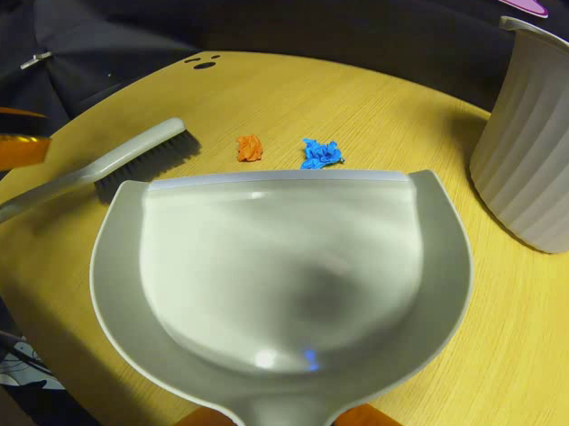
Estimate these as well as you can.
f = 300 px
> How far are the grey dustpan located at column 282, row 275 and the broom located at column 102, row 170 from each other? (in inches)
9.2 in.
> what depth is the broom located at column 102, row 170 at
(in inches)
10.2 in.
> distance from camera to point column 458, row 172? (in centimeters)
31.5 cm.
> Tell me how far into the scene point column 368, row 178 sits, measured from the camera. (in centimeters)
18.0 cm.
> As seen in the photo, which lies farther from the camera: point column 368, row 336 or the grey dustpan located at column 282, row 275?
The grey dustpan located at column 282, row 275.
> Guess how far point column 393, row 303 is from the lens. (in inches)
5.9 in.
